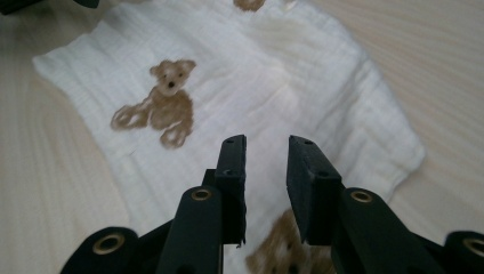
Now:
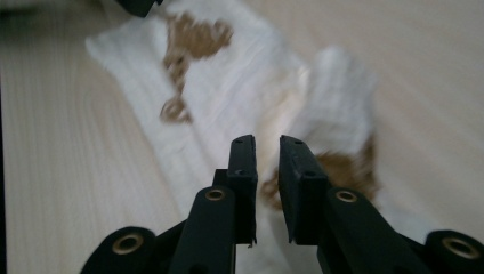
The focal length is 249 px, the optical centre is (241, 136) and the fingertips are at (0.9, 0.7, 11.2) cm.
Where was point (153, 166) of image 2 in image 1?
[104, 171]
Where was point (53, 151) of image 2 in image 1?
[3, 170]
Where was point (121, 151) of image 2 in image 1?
[73, 162]
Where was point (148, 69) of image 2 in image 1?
[99, 81]
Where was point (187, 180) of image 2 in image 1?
[137, 180]
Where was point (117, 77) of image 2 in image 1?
[67, 92]
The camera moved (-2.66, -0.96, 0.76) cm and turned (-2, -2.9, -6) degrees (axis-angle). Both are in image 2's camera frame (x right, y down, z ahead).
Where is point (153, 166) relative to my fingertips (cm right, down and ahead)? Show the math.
In image 1: (104, 171)
Lens distortion: small
With the camera's turn undone = (104, 171) rotated by (2, 2.9, 6) degrees = (118, 148)
Parallax in x = 118 - 153 = -35 px
Pixels from centre = 118 - 241 = -123 px
Depth = (focal length × move right - pixels from centre × move ahead) / parallax = (249 × (-2.66) - (-123) × 0.76) / (-35) = (-662.34 - (-93.48)) / (-35) = -568.86 / (-35) = 16.3 cm
Right of the camera = (x - centre x) × depth / focal length = (153 - 241) × 16.3 / 249 = -5.8 cm
Down from the camera = (y - centre y) × depth / focal length = (166 - 136) × 16.3 / 249 = 2.0 cm
Offset = (right, down, depth) - fingertips = (-5.8, 2.0, 16.3) - (0.9, 0.7, 11.2) = (-6.7, 1.3, 5.1) cm
If I closed now, would that point be between the fingertips? no
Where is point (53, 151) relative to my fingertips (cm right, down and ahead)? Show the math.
In image 1: (3, 170)
Lens distortion: small
With the camera's turn undone = (3, 170) rotated by (2, 2.9, 6) degrees = (25, 137)
Parallax in x = 25 - 53 = -28 px
Pixels from centre = 25 - 241 = -216 px
Depth = (focal length × move right - pixels from centre × move ahead) / parallax = (249 × (-2.66) - (-216) × 0.76) / (-28) = (-662.34 - (-164.16)) / (-28) = -498.18 / (-28) = 17.8 cm
Right of the camera ≈ -13.6 cm
Down from the camera ≈ 1.0 cm
Offset = (right, down, depth) - fingertips = (-13.6, 1.0, 17.8) - (0.9, 0.7, 11.2) = (-14.5, 0.3, 6.6) cm
If I closed now, would that point be between the fingertips? no
